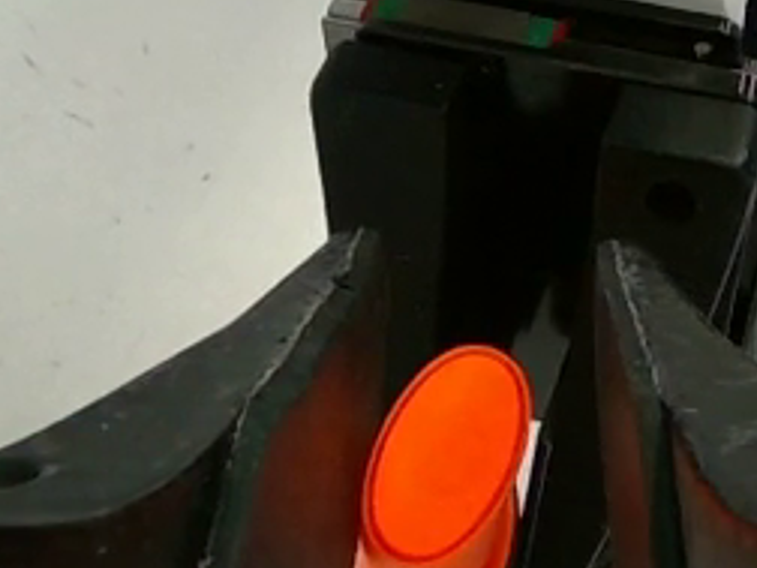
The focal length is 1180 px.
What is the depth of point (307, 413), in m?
0.11
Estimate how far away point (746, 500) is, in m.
0.07
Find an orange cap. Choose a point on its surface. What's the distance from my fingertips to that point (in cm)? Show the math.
Where the fingertips would meet: pixel (487, 264), depth ≈ 14.9 cm
Orange cap: pixel (443, 473), depth ≈ 12.7 cm
Ahead = object depth - fingertip depth = 12.7 - 14.9 = -2.2 cm
Right of the fingertips ≈ -0.4 cm
Down from the fingertips ≈ 2.0 cm
Distance = sqrt(ahead^2 + right^2 + down^2) = sqrt((-2.2)^2 + (-0.4)^2 + 2.0^2) = 3.0 cm
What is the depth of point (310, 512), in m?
0.11
